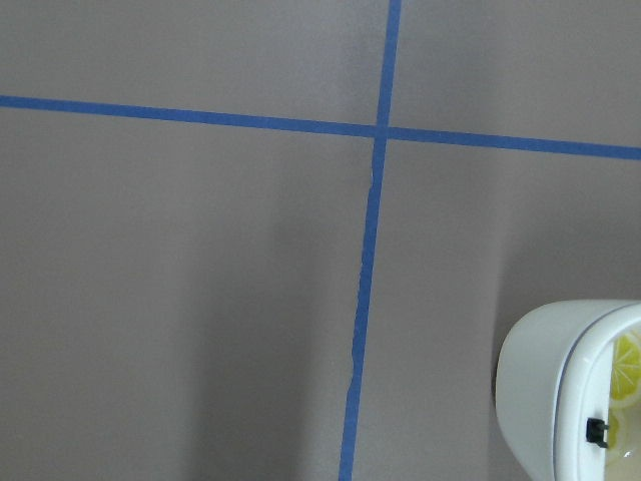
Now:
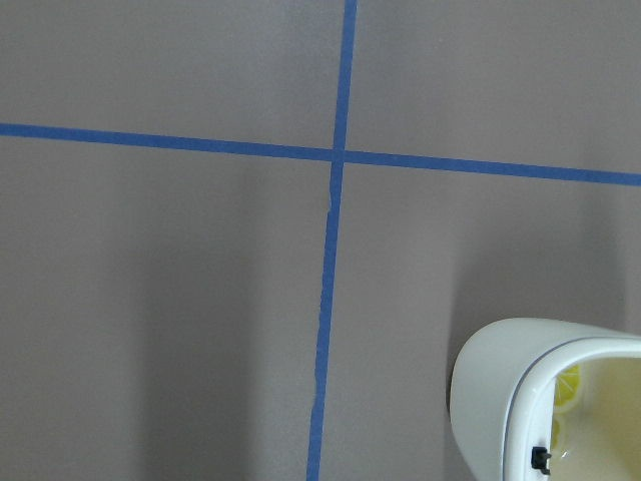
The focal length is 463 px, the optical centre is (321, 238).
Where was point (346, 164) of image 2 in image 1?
[388, 141]
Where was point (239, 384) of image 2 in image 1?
[275, 360]
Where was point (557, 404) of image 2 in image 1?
[615, 397]
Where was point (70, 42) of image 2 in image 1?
[128, 25]
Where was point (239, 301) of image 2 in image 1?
[278, 275]
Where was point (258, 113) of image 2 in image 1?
[303, 90]
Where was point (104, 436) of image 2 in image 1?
[140, 405]
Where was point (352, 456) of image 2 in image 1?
[388, 442]
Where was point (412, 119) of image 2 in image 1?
[458, 96]
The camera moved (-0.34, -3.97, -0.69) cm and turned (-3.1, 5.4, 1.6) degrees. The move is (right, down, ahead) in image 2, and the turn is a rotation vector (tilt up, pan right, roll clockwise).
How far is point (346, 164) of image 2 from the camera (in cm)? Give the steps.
In image 1: (388, 141)
Lens distortion: small
Without the rotation = (388, 141) rotated by (3.1, -5.4, -1.6) degrees = (341, 114)
Disparity in y = 114 − 164 = -50 px
Pixels from centre = 114 − 238 = -124 px
Depth = (focal length × move down − pixels from centre × move ahead) ÷ disparity = (463 × (-3.97) − (-124) × (-0.69)) ÷ (-50) = (-1838.11 − 85.56) ÷ (-50) = -1923.67 ÷ (-50) = 38.5 cm
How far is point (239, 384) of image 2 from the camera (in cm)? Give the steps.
In image 1: (275, 360)
Lens distortion: small
Without the rotation = (275, 360) rotated by (3.1, -5.4, -1.6) degrees = (234, 337)
Disparity in y = 337 − 384 = -47 px
Pixels from centre = 337 − 238 = 99 px
Depth = (focal length × move down − pixels from centre × move ahead) ÷ disparity = (463 × (-3.97) − 99 × (-0.69)) ÷ (-47) = (-1838.11 − (-68.31)) ÷ (-47) = -1769.8 ÷ (-47) = 37.7 cm
